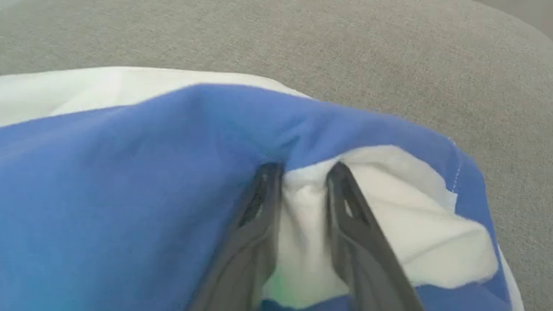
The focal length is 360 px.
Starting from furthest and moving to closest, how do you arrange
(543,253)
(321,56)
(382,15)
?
(382,15), (321,56), (543,253)

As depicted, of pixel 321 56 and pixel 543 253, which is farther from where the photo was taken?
pixel 321 56

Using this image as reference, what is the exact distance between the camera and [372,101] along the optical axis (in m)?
0.243

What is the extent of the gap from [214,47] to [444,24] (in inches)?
8.72

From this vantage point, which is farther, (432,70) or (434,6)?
(434,6)

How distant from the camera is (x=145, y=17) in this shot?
302 mm

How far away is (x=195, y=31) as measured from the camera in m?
0.289

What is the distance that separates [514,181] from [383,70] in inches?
4.70

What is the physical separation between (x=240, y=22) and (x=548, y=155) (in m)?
0.256

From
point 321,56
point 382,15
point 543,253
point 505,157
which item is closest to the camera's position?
point 543,253

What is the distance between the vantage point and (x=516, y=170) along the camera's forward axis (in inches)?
8.67

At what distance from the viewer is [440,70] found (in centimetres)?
27.6

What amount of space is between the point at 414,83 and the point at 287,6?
0.141 m

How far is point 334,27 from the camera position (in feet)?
0.996

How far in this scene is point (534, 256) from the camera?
183mm

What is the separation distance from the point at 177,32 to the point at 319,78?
0.121m

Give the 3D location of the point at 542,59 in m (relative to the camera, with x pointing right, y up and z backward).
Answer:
(0.246, 0.088, -0.302)

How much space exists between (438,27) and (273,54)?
0.561ft

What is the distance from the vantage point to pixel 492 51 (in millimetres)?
303

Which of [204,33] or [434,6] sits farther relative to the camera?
[434,6]

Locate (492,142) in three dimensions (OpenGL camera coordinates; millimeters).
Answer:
(147, 8, -232)

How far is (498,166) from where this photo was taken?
8.67 inches

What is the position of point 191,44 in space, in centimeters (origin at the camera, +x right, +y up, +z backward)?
(-6.4, 8.4, -27.5)
